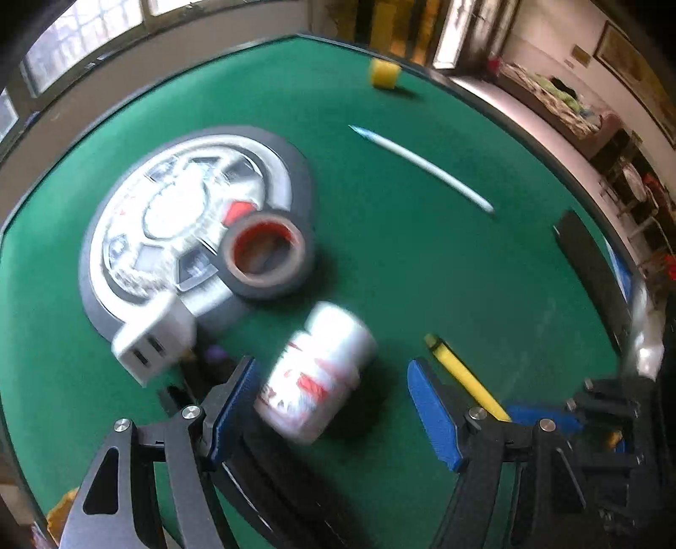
gripper opening for the black tape roll at (245, 241) (meters): 0.060
dist the white pencil at (367, 134) to the black tape roll at (245, 241) (meters): 0.155
distant one of the black tape roll at (245, 241), the white pencil at (367, 134): white pencil
